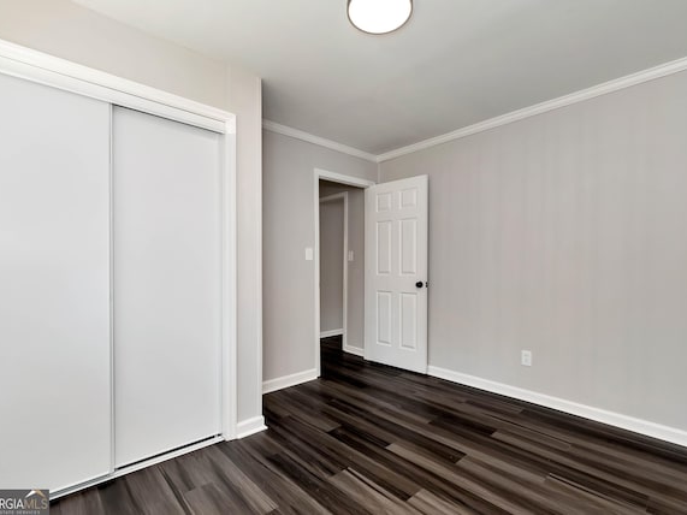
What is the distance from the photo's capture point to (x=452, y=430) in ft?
7.66

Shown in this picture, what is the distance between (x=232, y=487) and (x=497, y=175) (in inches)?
120

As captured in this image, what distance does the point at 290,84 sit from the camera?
8.26ft

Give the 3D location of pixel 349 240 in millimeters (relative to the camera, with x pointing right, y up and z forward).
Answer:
(87, 227, 4383)

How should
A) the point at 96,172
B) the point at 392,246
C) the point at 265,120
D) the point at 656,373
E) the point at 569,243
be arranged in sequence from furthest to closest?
the point at 392,246 > the point at 265,120 > the point at 569,243 > the point at 656,373 > the point at 96,172

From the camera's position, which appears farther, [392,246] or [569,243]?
[392,246]

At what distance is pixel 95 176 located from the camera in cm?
183

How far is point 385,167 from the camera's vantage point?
406 cm

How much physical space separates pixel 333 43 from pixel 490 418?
2794 mm

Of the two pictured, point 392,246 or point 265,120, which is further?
point 392,246

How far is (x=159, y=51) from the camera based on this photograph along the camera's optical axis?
2.02 metres

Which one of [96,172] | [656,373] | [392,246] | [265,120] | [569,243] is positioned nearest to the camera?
[96,172]

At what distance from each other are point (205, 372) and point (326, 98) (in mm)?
2206

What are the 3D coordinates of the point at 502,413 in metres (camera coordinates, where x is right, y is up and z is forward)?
(1.25, -1.22, 2.58)

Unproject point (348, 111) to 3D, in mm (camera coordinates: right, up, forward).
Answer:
(48, 1264, 2915)

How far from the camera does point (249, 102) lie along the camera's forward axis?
238 cm

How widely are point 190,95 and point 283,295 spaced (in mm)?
1814

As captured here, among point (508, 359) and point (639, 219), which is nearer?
point (639, 219)

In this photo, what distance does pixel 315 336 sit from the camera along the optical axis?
11.5ft

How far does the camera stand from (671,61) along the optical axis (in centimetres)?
208

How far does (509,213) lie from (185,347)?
9.03 feet

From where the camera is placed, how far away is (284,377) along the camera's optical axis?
3.22 metres

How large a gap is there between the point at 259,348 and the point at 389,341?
1805mm
